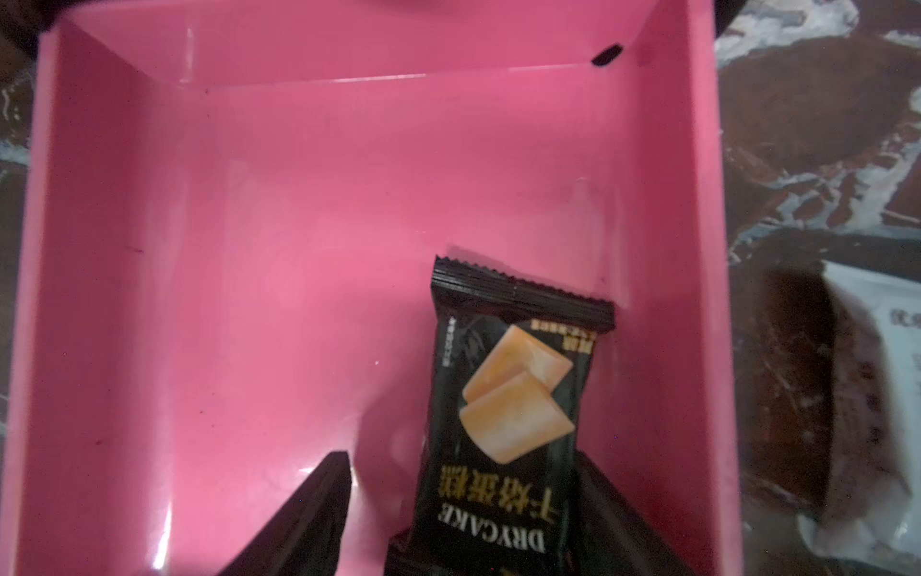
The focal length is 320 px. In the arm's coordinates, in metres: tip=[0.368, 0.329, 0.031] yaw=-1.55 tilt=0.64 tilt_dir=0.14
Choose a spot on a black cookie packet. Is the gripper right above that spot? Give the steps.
Black cookie packet: pixel (509, 399)
Where the gripper would land: (454, 468)
Error right in the image ≈ 0.015 m
Error up in the image ≈ 0.021 m
Image right, in the arm's axes = (cos(yaw), sin(yaw)) = (cos(-1.55), sin(-1.55)) = (0.021, -1.000)
Image up, in the arm's axes = (-sin(yaw), cos(yaw)) = (1.000, 0.021)
Move = error right × image right + error up × image up = 0.015 × (0.021, -1.000) + 0.021 × (1.000, 0.021) = (0.021, -0.015) m
Target = tip + move = (0.368, 0.329) + (0.021, -0.015) = (0.389, 0.314) m
Distance to move = √(0.021² + (-0.015)²) = 0.026 m
Lined up (within 0.02 m)? 0.026 ≥ 0.02, so no
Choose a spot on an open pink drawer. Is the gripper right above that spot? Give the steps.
Open pink drawer: pixel (250, 250)
Where the gripper would land: (454, 468)
Error right in the image ≈ -0.072 m
Error up in the image ≈ 0.064 m
Image right, in the arm's axes = (cos(yaw), sin(yaw)) = (cos(-1.55), sin(-1.55)) = (0.021, -1.000)
Image up, in the arm's axes = (-sin(yaw), cos(yaw)) = (1.000, 0.021)
Move = error right × image right + error up × image up = -0.072 × (0.021, -1.000) + 0.064 × (1.000, 0.021) = (0.062, 0.073) m
Target = tip + move = (0.368, 0.329) + (0.062, 0.073) = (0.430, 0.402) m
Distance to move = √(0.062² + 0.073²) = 0.096 m
Lined up (within 0.02 m)? 0.096 ≥ 0.02, so no
